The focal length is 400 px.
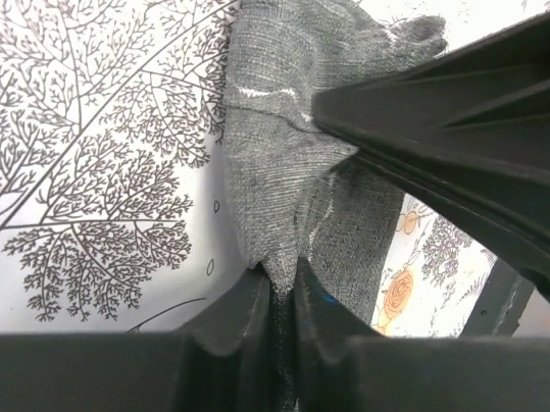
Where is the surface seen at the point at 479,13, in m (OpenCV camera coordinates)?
(0.106, -0.100, 0.205)

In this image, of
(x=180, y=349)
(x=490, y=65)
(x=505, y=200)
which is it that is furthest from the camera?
(x=490, y=65)

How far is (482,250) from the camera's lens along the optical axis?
0.28 m

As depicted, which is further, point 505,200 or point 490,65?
point 490,65

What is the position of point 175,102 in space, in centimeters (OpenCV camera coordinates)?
(-2.9, -3.0, 11.6)

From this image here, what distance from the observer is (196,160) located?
0.12 m

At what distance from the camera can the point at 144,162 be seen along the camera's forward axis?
0.11 metres

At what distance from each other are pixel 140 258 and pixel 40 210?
0.03 m

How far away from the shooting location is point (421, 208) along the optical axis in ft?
0.71

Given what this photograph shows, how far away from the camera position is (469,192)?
0.10m

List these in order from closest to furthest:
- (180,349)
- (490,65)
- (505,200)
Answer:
1. (180,349)
2. (505,200)
3. (490,65)

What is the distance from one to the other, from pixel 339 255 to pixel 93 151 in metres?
0.09

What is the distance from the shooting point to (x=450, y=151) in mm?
102

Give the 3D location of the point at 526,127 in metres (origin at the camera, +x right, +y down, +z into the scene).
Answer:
(0.067, -0.021, 0.105)

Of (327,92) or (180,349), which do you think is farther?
(327,92)

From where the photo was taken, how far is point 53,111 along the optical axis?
0.319ft

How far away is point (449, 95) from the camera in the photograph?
0.12 metres

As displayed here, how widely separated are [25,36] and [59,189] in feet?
0.12

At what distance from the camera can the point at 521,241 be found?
3.98 inches

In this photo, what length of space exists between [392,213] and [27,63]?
0.415 ft

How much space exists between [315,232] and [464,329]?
22.5 centimetres

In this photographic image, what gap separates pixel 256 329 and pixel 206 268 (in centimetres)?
5.5
